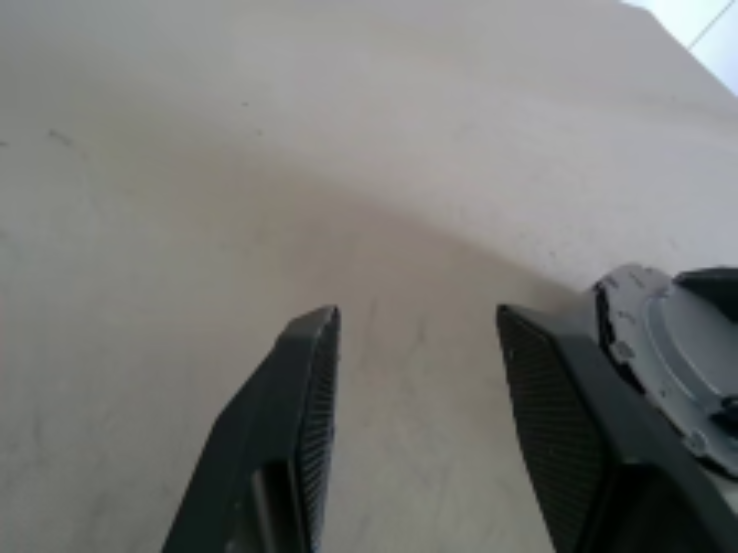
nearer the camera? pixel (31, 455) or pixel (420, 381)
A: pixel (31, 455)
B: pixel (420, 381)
A: pixel (31, 455)
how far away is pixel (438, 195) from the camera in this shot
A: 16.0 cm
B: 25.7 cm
B: 25.7 cm
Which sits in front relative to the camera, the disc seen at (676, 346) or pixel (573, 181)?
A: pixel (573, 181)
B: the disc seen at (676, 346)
B: the disc seen at (676, 346)
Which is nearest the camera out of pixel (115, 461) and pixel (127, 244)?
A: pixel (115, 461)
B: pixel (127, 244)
A: pixel (115, 461)
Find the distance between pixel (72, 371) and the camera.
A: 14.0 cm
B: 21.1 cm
A: 14.0 cm
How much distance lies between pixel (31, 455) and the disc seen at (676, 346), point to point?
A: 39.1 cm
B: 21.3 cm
B: 21.3 cm
